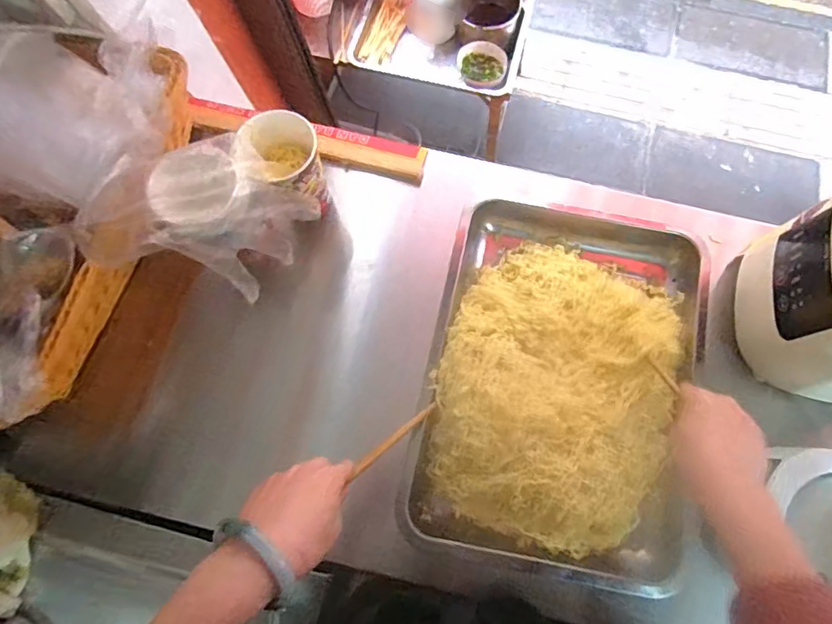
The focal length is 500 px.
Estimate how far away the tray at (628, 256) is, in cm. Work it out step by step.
Endpoints: (606, 217), (529, 573)
Real size ~ 39.5 cm
Size in pixels = sqrt((606 - 529)**2 + (573 - 217)**2) = 364 px
Depth = focal length * real size / size in pixels = 500 * 39.5 / 364 = 54.3 cm
